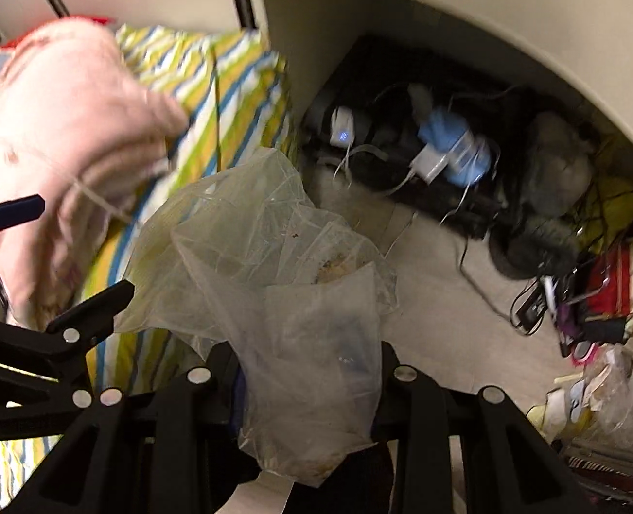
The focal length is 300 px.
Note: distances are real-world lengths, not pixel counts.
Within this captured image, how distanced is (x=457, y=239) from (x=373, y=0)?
75.5 cm

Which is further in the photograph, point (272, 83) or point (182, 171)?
point (272, 83)

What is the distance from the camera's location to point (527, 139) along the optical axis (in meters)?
0.59

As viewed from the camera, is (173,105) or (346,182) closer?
(173,105)

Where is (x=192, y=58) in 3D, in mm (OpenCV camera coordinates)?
(-194, -316, 366)

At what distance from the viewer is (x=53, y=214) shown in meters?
0.19

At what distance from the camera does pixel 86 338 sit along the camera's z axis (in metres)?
0.09

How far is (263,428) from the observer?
0.270 ft

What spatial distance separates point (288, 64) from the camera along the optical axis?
0.46m

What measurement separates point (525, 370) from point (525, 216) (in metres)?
0.46

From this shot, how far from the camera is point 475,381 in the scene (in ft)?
2.17

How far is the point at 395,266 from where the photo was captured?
2.421 ft

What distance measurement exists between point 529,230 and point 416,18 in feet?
2.22

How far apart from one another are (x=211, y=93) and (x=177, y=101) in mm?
54

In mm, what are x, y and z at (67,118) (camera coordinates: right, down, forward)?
(-242, -134, 190)

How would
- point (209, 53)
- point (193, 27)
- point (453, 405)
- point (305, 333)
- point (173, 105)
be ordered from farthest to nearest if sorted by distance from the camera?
point (193, 27), point (209, 53), point (173, 105), point (305, 333), point (453, 405)

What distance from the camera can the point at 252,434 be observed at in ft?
0.27

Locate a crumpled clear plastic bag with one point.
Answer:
[303, 276]
